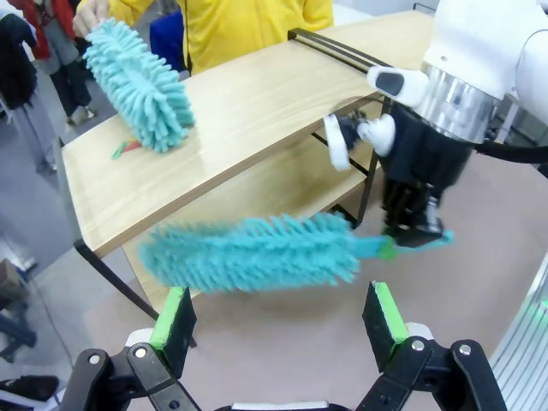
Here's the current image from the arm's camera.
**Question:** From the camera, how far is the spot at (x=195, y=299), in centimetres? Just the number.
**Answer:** 57.1

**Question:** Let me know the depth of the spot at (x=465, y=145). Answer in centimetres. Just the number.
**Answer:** 24.2

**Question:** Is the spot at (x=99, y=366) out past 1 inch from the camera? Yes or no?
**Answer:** Yes.

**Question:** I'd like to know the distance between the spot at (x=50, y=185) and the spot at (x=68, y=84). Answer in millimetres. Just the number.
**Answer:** 953

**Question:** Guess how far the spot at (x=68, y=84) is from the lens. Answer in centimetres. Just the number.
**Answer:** 221.9

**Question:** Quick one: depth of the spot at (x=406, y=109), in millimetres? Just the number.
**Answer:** 268

